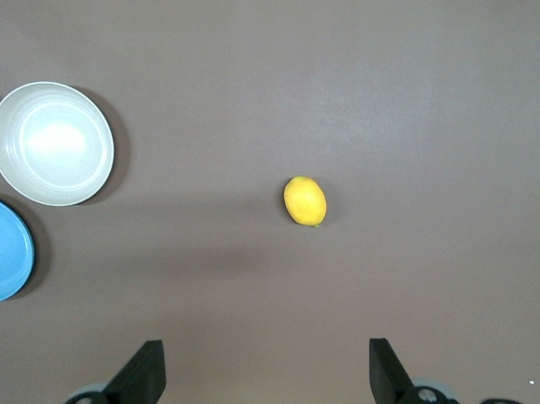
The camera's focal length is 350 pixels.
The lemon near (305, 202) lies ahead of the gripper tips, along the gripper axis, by 384 millimeters.
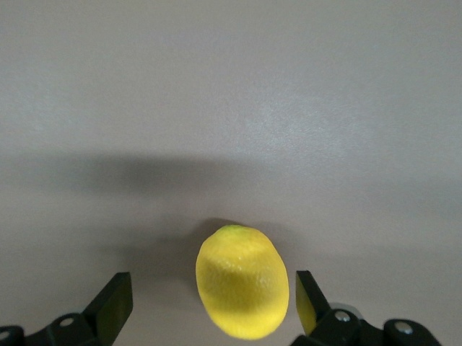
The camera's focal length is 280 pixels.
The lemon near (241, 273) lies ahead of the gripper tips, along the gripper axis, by 9 millimeters.
